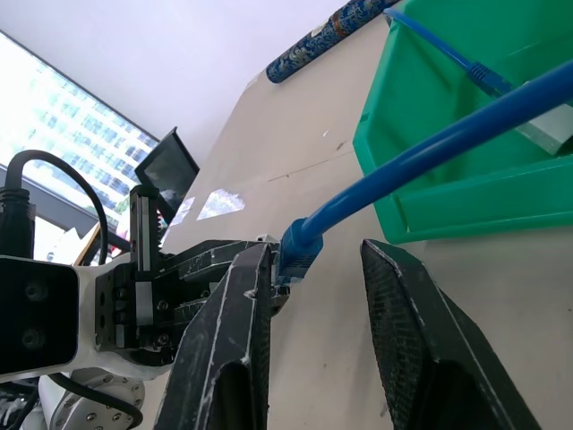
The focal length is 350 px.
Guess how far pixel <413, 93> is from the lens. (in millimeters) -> Seen from the camera, pixel <413, 93> lies at a depth of 216 millimeters.
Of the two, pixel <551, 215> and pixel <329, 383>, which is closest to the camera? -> The nearer to the camera, of pixel <551, 215> and pixel <329, 383>, is pixel <551, 215>.
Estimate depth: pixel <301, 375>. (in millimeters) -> From the look of it, pixel <301, 375> is 224 millimeters from the camera.
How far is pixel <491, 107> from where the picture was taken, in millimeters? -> The distance between the lens and pixel <491, 107> is 60 millimeters.
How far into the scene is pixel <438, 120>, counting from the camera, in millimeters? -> Pixel <438, 120> sits 224 millimeters from the camera.
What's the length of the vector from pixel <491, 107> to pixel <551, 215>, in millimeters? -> distance from pixel <491, 107> to pixel <551, 215> is roughly 119 millimeters
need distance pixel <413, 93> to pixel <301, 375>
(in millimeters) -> Pixel <413, 93> and pixel <301, 375> are 191 millimeters apart.
